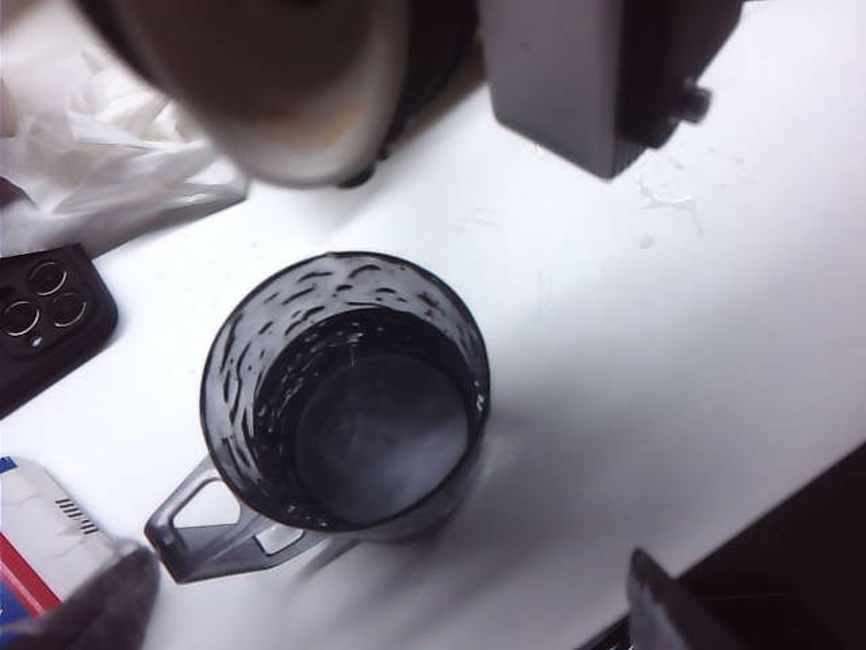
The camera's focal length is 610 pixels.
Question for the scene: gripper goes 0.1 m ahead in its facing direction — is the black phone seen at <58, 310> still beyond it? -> Yes
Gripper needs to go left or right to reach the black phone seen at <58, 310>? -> Left
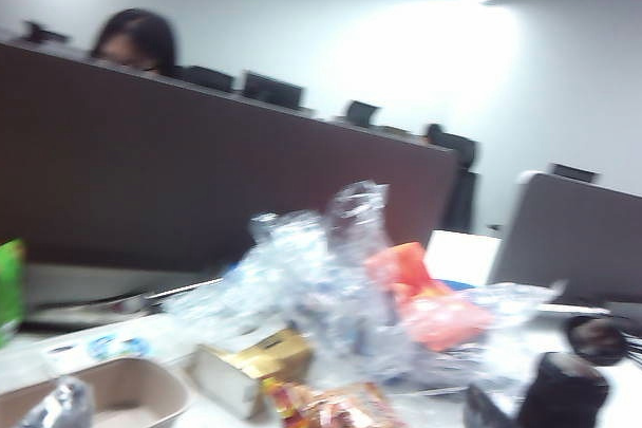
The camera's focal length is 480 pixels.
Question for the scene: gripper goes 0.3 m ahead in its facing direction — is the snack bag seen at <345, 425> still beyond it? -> No
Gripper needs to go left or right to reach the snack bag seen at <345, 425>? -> Right
